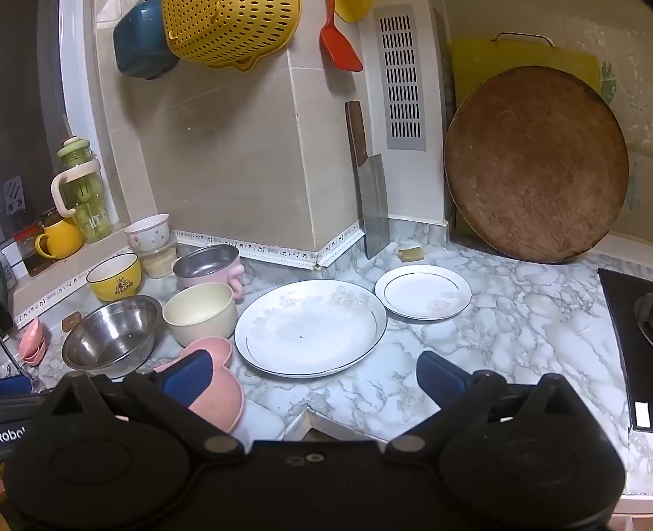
The 3D distance between the spot at <531, 162> and the spot at <283, 74> comes to 44.2 cm.
The distance from the spot at <471, 78> to the spot at <452, 86> is 4.8 cm.
In this image, the depth of the spot at <452, 86> is roughly 54.8 cm.
